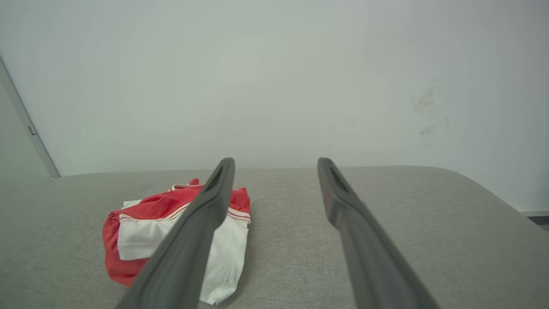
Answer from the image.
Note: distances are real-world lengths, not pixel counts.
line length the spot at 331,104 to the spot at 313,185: 30.3 centimetres
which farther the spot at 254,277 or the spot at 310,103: the spot at 310,103
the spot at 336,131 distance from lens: 64.3 centimetres
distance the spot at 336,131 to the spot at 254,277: 50.3 centimetres
